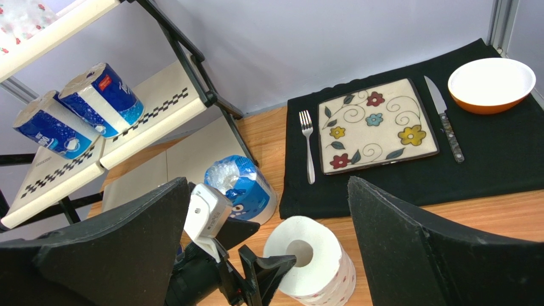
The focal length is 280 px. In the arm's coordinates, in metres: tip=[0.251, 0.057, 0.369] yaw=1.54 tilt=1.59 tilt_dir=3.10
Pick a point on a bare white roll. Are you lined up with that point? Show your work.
Bare white roll: pixel (318, 283)
Going straight down, the gripper lands: below the picture
Gap right in the picture ≈ -0.042 m
Gap up in the picture ≈ 0.015 m
Picture right, in the arm's axes = (cos(yaw), sin(yaw)) = (cos(1.54), sin(1.54)) = (0.031, 1.000)
Picture up, in the arm's axes = (-sin(yaw), cos(yaw)) = (-1.000, 0.031)
Move = gap right × picture right + gap up × picture up = -0.042 × (0.031, 1.000) + 0.015 × (-1.000, 0.031) = (-0.016, -0.042) m
New position = tip + move = (0.251, 0.057) + (-0.016, -0.042) = (0.235, 0.015) m
Distance to move = √((-0.016)² + (-0.042)²) = 0.045 m
Lined up (within 0.02 m)? 0.045 ≥ 0.02, so no
